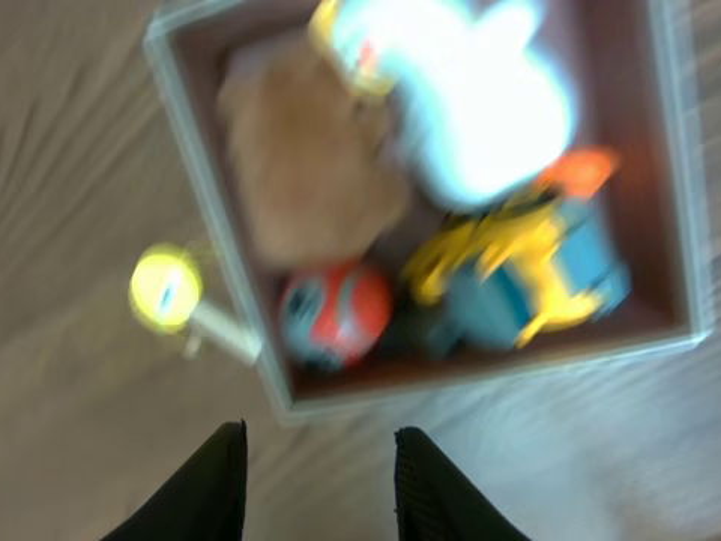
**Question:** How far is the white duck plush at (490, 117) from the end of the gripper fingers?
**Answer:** 6.9 in

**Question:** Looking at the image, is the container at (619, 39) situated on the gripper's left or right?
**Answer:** Right

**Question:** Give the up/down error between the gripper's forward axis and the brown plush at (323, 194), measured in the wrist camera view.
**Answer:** 0.2 in up

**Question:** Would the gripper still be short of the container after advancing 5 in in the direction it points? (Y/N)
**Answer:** Y

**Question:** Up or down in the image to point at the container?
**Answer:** Up

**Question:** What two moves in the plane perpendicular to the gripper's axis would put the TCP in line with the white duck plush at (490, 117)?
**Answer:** 2.9 in right and 1.5 in up

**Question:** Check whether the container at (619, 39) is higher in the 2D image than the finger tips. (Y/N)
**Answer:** Y

